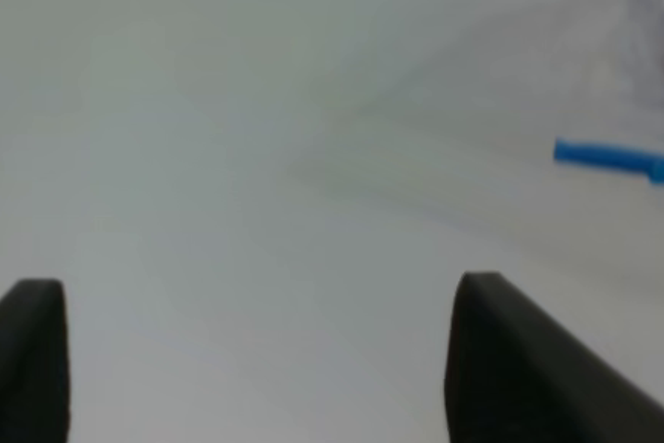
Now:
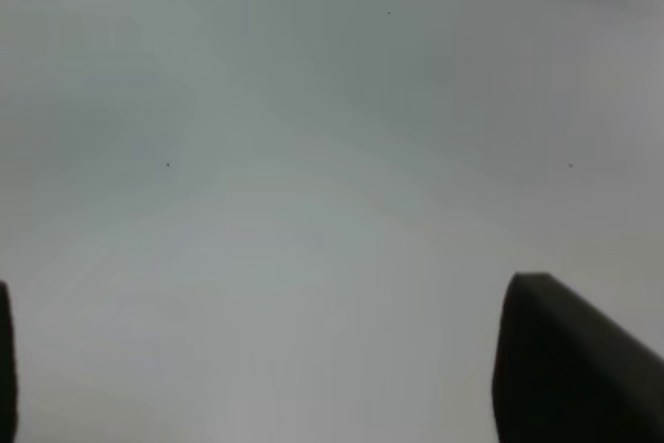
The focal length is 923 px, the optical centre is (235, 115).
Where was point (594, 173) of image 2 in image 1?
out of view
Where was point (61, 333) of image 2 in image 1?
out of view
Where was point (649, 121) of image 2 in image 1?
out of view
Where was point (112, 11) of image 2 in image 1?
[161, 408]
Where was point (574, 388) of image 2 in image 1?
on the gripper
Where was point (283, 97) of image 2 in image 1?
out of view
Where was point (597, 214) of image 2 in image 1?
out of view
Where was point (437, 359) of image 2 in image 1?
out of view
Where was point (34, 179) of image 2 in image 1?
out of view
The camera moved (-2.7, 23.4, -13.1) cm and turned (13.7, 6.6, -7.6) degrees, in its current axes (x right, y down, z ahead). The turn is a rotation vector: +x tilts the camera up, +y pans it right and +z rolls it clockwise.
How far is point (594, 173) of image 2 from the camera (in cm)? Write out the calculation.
Match in image 1: out of view, so can't triangulate
Estimated depth ≈ 40.8 cm
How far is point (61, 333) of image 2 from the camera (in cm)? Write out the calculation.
Match in image 1: out of view, so can't triangulate
Estimated depth ≈ 34.3 cm
